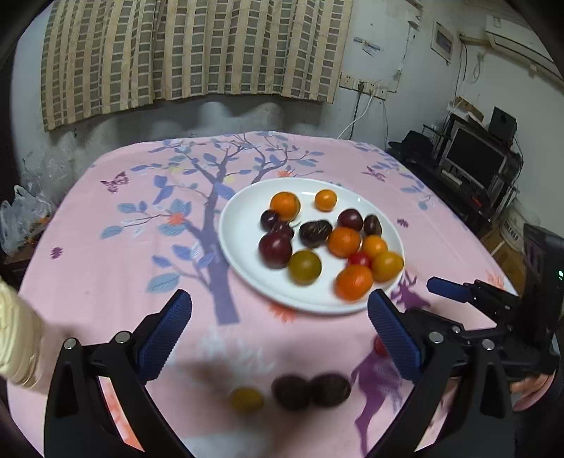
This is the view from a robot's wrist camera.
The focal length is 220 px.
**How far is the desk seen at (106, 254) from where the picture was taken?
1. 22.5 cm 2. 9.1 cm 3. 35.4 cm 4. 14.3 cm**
1

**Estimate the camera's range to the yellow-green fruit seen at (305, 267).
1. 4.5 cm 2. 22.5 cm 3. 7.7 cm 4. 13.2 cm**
2

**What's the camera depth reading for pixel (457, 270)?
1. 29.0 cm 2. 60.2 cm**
1

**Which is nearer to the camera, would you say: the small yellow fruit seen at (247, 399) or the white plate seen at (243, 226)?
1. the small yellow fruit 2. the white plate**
1

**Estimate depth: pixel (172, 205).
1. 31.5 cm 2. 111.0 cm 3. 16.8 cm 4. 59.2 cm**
1

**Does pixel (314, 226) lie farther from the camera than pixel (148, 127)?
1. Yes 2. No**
2

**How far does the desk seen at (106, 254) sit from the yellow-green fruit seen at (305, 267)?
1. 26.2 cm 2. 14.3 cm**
1

